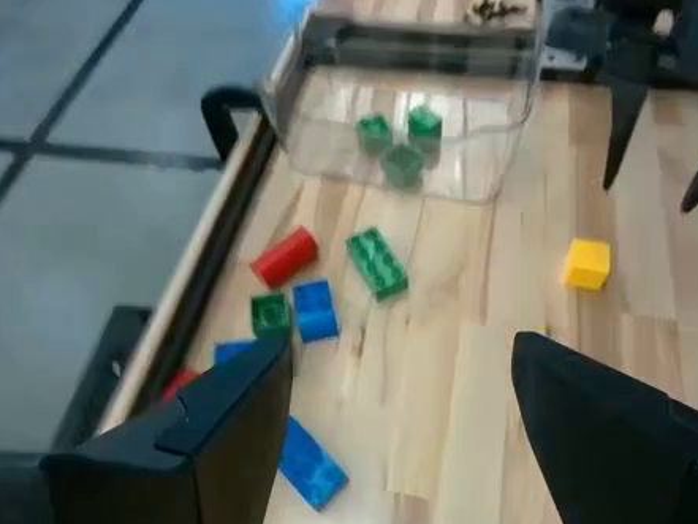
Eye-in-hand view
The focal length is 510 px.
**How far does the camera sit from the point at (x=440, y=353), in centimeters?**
42.3 cm

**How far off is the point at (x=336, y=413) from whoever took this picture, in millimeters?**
404 mm

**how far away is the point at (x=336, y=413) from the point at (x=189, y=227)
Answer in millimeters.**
1357 mm

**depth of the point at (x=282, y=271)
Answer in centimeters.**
46.3 cm

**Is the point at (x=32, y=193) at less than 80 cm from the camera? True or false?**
false

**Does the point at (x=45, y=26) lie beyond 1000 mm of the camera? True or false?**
true

